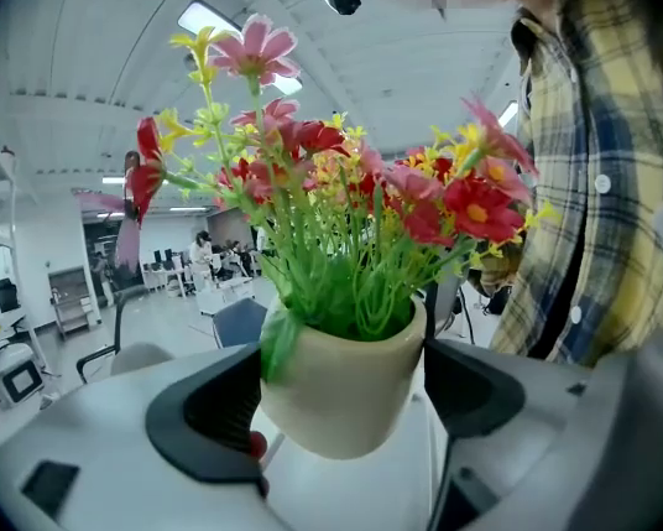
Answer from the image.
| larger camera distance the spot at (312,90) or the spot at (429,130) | spot at (429,130) |
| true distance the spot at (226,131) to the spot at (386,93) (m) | 2.42 |
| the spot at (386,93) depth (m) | 1.84 |
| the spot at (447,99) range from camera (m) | 1.82 |
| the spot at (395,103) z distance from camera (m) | 2.05 |
